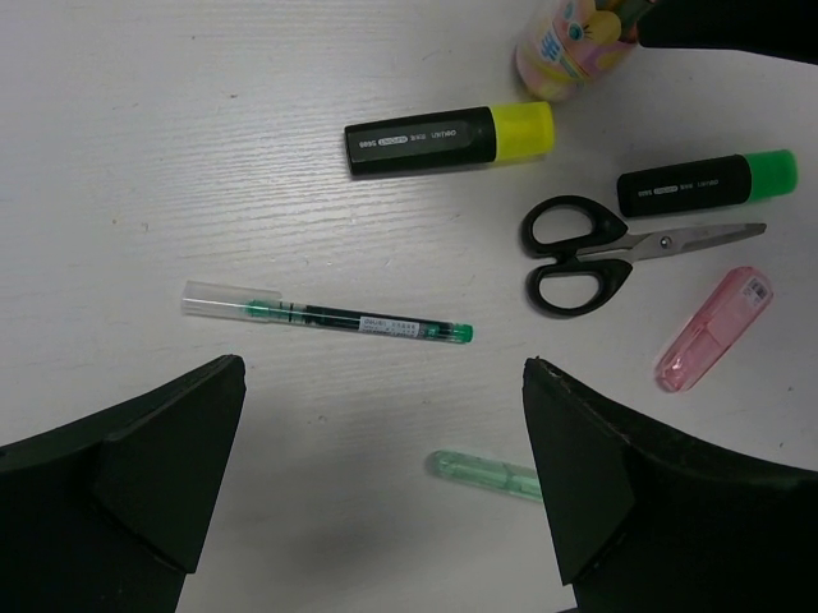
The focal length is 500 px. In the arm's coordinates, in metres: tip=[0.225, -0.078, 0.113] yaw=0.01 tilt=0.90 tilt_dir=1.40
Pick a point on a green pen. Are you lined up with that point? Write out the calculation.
Green pen: pixel (326, 316)
Spot straight below the gripper: (343, 344)
Gap right in the picture ~ -0.009 m
Gap up in the picture ~ 0.014 m
Picture right, in the arm's axes = (cos(yaw), sin(yaw)) = (cos(0.01), sin(0.01)) = (1.000, 0.010)
Picture up, in the arm's axes = (-sin(yaw), cos(yaw)) = (-0.010, 1.000)
Move = gap right * picture right + gap up * picture up = -0.009 * (1.000, 0.010) + 0.014 * (-0.010, 1.000) = (-0.009, 0.014) m
Goal = tip + move = (0.225, -0.078) + (-0.009, 0.014) = (0.216, -0.064) m
Distance to move = sqrt((-0.009)**2 + 0.014**2) = 0.017 m
Lined up (within 0.02 m)? 0.017 < 0.02, so yes
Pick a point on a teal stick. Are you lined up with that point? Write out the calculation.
Teal stick: pixel (487, 469)
Spot straight below the gripper: (343, 344)
Gap right in the picture ~ 0.070 m
Gap up in the picture ~ -0.063 m
Picture right, in the arm's axes = (cos(yaw), sin(yaw)) = (cos(0.01), sin(0.01)) = (1.000, 0.010)
Picture up, in the arm's axes = (-sin(yaw), cos(yaw)) = (-0.010, 1.000)
Move = gap right * picture right + gap up * picture up = 0.070 * (1.000, 0.010) + (-0.063) * (-0.010, 1.000) = (0.071, -0.062) m
Goal = tip + move = (0.225, -0.078) + (0.071, -0.062) = (0.296, -0.140) m
Distance to move = sqrt(0.071**2 + (-0.062)**2) = 0.094 m
Lined up (within 0.02 m)? 0.094 >= 0.02, so no
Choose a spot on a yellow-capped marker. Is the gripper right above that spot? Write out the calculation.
Yellow-capped marker: pixel (446, 138)
Spot straight below the gripper: (343, 344)
Gap right in the picture ~ 0.048 m
Gap up in the picture ~ 0.101 m
Picture right, in the arm's axes = (cos(yaw), sin(yaw)) = (cos(0.01), sin(0.01)) = (1.000, 0.010)
Picture up, in the arm's axes = (-sin(yaw), cos(yaw)) = (-0.010, 1.000)
Move = gap right * picture right + gap up * picture up = 0.048 * (1.000, 0.010) + 0.101 * (-0.010, 1.000) = (0.047, 0.101) m
Goal = tip + move = (0.225, -0.078) + (0.047, 0.101) = (0.272, 0.023) m
Distance to move = sqrt(0.047**2 + 0.101**2) = 0.111 m
Lined up (within 0.02 m)? 0.111 >= 0.02, so no
